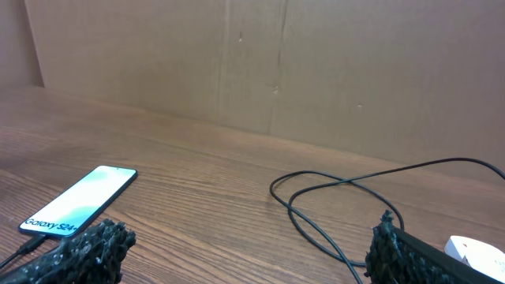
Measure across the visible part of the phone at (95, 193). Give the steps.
Real span: about 15.6 cm
Opposite edges: (42, 233), (129, 168)
Span in pixels = sqrt((129 - 42)^2 + (233 - 168)^2) = 109 px
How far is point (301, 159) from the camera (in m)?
0.556
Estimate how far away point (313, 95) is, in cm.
59.4
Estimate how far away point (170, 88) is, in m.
0.716
